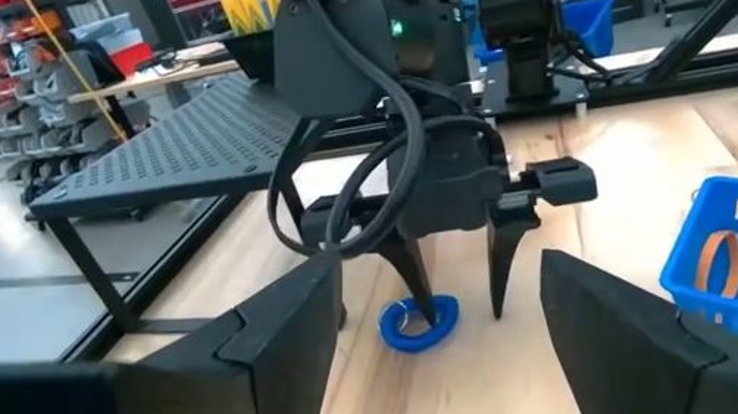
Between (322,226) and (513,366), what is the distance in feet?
0.469

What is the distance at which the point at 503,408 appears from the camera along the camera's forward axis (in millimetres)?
263

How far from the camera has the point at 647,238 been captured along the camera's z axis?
340 mm

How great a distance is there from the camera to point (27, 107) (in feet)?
8.637

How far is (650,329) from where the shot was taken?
0.066 metres

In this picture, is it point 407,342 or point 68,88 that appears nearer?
point 407,342

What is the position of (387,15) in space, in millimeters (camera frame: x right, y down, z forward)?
(8, -83, 203)

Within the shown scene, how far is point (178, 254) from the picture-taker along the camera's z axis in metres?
0.509

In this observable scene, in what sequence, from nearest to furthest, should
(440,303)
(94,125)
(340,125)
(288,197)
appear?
(288,197), (440,303), (340,125), (94,125)

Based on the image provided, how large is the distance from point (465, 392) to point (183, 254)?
347mm

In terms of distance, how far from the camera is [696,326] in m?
0.065

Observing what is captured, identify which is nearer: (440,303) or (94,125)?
(440,303)

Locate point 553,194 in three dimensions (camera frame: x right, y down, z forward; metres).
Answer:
(0.106, -0.007, 0.266)

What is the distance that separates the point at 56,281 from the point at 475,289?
2727 mm

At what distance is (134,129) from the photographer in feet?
9.108

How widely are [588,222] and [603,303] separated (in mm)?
330

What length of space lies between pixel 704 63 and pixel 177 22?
4997mm

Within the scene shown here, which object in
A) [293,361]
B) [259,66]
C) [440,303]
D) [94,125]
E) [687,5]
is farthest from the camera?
[687,5]

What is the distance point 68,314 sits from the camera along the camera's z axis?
218.5cm

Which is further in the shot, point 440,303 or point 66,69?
point 66,69

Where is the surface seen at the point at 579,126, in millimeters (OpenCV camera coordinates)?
(237, -90, 516)

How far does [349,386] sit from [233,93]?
0.334 meters

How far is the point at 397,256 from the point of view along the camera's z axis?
0.300m
